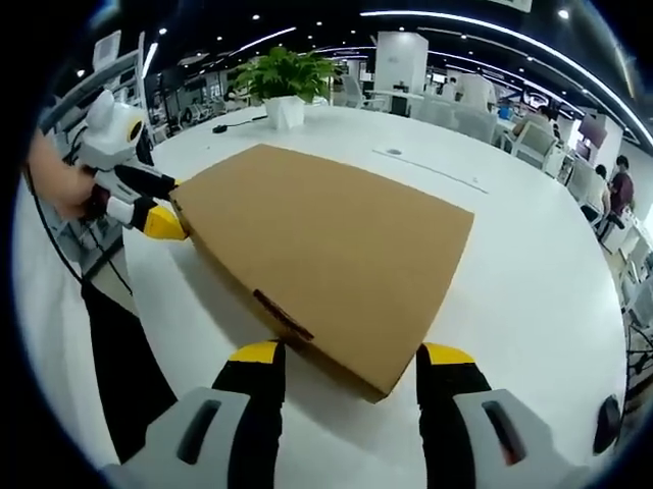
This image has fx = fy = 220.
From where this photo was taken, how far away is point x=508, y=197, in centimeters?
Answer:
37.6cm
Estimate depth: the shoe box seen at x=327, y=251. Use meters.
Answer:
0.129m
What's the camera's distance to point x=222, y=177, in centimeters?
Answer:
20.0cm
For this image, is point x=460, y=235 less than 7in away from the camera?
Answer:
yes
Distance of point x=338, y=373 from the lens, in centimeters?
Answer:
9.7cm
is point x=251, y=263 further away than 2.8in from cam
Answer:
yes
